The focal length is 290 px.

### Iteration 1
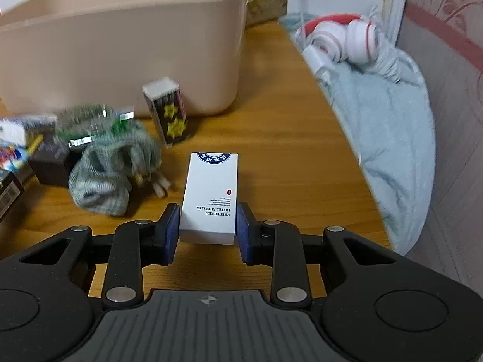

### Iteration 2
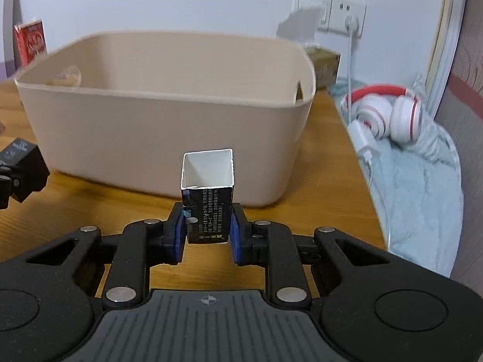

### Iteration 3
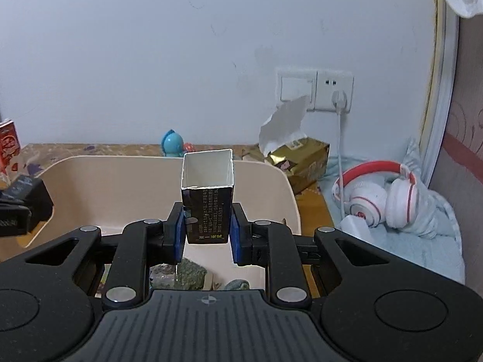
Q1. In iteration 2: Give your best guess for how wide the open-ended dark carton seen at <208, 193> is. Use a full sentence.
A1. Width-wise, the open-ended dark carton seen at <208, 193> comes in at 2.1cm.

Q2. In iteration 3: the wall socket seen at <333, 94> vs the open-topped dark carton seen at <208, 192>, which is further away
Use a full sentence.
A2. Of the pair the wall socket seen at <333, 94> and the open-topped dark carton seen at <208, 192>, the one farther out is the wall socket.

